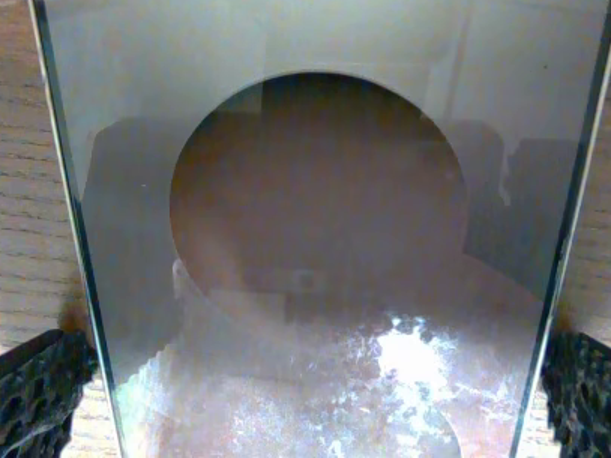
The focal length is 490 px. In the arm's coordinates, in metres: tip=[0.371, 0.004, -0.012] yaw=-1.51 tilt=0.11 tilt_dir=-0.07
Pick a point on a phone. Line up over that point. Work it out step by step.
Phone: at (314, 143)
Spot straight below the gripper: (313, 361)
Error right in the picture ≈ 0.000 m
Error up in the picture ≈ 0.046 m
Picture right, in the arm's axes = (cos(yaw), sin(yaw)) = (cos(-1.51), sin(-1.51)) = (0.061, -0.998)
Picture up, in the arm's axes = (-sin(yaw), cos(yaw)) = (0.998, 0.061)
Move = error right × picture right + error up × picture up = 0.000 × (0.061, -0.998) + 0.046 × (0.998, 0.061) = (0.046, 0.003) m
Goal = tip + move = (0.371, 0.004) + (0.046, 0.003) = (0.417, 0.007) m
Distance to move = √(0.046² + 0.003²) = 0.046 m
Lined up to begin with (within 0.02 m)? 0.046 ≥ 0.02, so no
